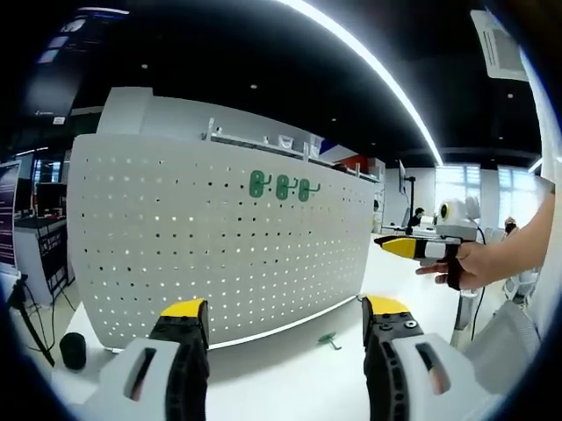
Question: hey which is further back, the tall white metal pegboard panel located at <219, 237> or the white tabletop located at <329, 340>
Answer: white tabletop

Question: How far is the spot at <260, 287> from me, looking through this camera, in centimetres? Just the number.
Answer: 32.5

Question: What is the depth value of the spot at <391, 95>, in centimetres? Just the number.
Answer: 212.0

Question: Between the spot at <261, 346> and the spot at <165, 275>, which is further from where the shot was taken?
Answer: spot at <261, 346>

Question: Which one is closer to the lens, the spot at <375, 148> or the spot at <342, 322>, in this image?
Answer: spot at <342, 322>

